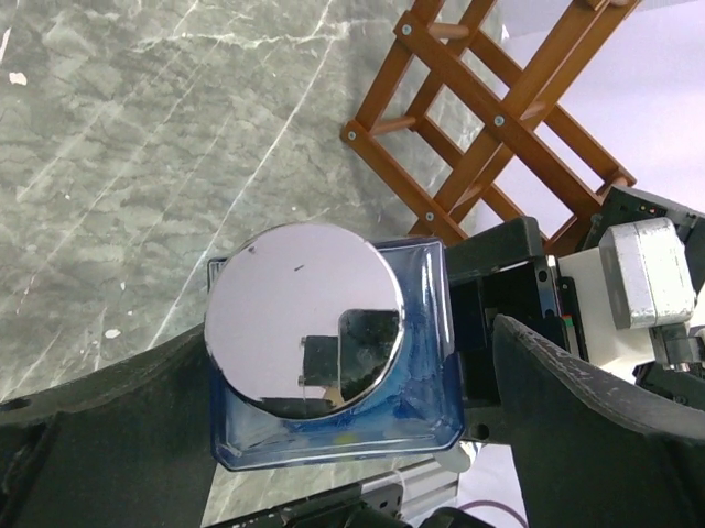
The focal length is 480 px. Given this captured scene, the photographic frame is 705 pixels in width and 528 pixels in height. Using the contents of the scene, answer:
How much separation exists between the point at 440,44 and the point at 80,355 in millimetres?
325

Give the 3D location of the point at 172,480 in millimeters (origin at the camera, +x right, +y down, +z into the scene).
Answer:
(-37, 45, 100)

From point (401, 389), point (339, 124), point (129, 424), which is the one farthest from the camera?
point (339, 124)

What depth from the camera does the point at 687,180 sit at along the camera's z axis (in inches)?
24.23

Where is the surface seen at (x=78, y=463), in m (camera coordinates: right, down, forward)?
(-0.039, 0.029, 0.071)

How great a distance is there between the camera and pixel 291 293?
0.328 feet

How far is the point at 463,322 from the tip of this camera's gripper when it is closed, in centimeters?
13.2

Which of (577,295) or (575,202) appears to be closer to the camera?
(577,295)

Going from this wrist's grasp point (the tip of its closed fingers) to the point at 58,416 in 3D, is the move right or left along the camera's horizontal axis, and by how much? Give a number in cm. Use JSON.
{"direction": "left", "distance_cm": 4.7}

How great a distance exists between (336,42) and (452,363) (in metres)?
0.397

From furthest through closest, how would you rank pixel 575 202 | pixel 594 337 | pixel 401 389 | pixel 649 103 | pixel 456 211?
pixel 649 103, pixel 456 211, pixel 575 202, pixel 594 337, pixel 401 389

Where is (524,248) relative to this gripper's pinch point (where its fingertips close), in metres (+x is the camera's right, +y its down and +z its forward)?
(0.077, -0.026, 0.073)

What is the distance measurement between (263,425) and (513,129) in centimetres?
31.1

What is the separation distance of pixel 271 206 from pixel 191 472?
29.2 cm

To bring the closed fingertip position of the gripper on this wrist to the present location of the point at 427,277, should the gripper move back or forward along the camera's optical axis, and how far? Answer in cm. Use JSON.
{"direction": "back", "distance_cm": 3.2}

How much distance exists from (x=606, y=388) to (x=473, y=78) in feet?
1.050

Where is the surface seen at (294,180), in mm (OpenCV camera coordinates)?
(-48, -70, 405)

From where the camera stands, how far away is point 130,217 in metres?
0.297

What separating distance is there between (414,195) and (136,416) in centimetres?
36.2

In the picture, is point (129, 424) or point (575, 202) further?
point (575, 202)

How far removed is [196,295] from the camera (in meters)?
0.337

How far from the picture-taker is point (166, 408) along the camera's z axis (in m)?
0.097

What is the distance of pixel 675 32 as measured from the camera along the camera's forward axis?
26.03 inches

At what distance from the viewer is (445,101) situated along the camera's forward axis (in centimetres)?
61.2

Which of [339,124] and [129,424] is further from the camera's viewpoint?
[339,124]

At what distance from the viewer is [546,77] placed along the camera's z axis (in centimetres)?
33.1

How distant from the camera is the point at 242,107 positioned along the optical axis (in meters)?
0.358
